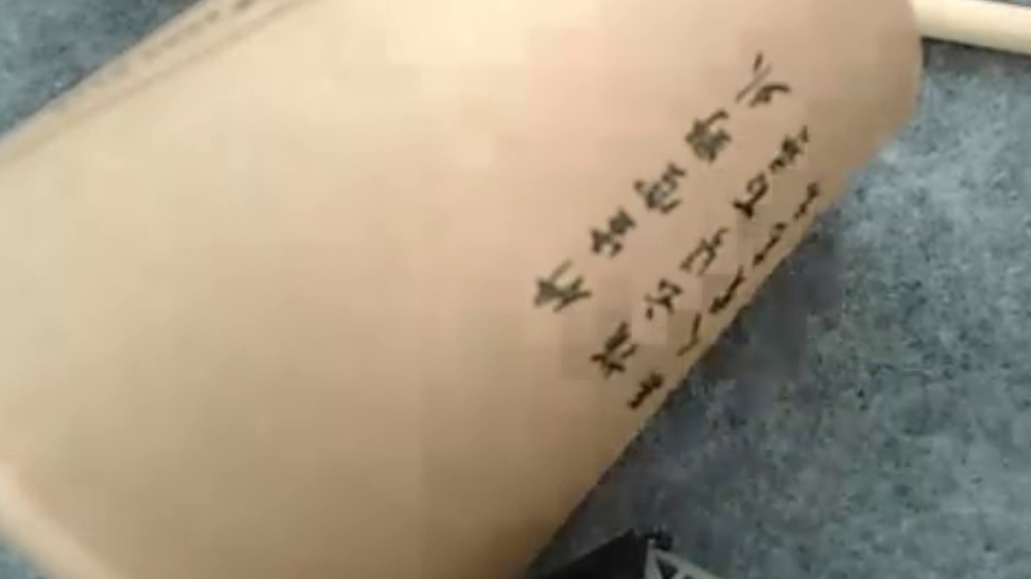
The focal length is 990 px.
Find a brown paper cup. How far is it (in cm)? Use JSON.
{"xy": [338, 284], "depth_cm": 7.8}
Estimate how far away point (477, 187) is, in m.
0.081
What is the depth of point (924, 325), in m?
0.134
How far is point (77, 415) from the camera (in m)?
0.073
